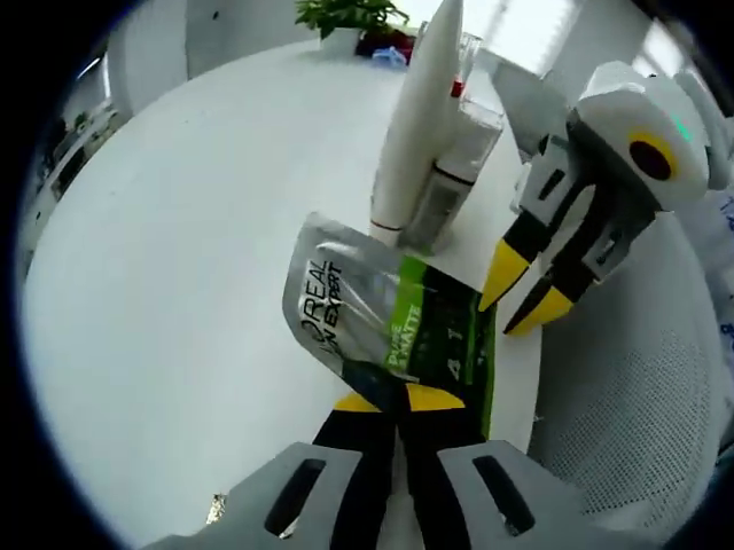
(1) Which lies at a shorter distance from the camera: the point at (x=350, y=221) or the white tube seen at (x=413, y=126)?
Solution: The white tube seen at (x=413, y=126).
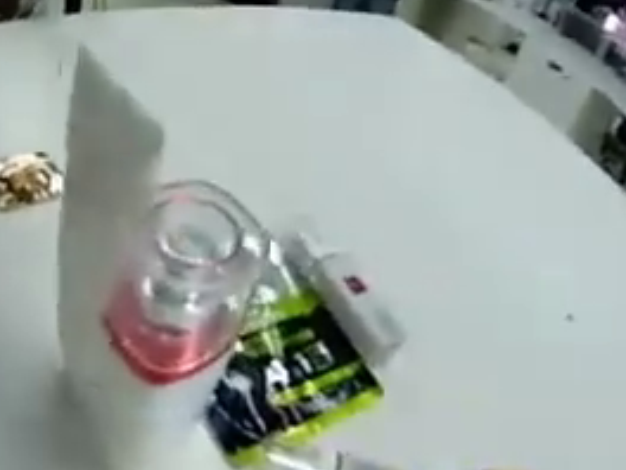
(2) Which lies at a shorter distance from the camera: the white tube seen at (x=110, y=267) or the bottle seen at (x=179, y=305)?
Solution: The bottle.
